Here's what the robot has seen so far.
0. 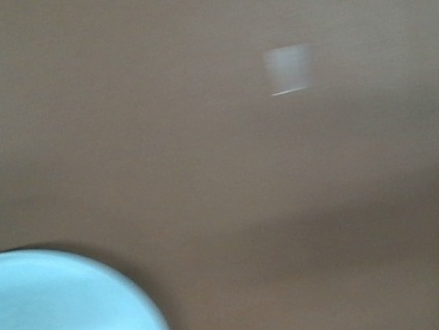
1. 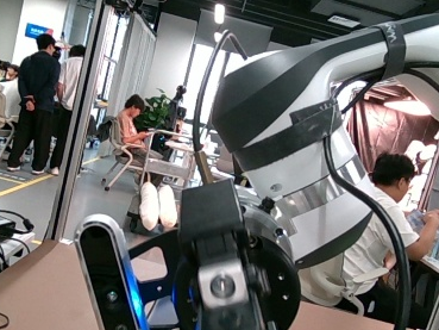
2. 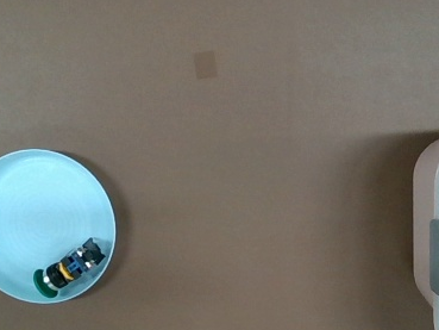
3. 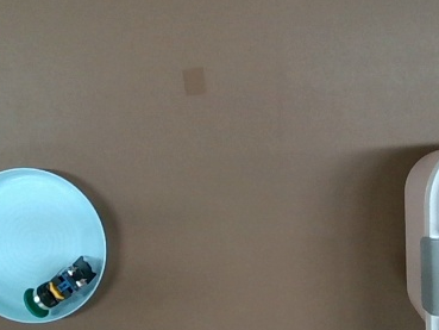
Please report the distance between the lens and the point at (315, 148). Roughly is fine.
21 inches
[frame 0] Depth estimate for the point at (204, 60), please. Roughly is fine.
12 inches
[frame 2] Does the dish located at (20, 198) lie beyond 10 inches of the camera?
Yes
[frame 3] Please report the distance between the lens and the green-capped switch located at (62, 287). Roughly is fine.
20 inches
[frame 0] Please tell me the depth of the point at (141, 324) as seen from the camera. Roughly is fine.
12 inches
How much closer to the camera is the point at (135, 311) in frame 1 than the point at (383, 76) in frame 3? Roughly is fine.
11 inches
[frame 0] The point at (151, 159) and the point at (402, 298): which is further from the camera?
The point at (402, 298)
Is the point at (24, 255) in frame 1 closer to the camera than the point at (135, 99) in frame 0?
No
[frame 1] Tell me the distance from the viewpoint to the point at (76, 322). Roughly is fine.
37 inches
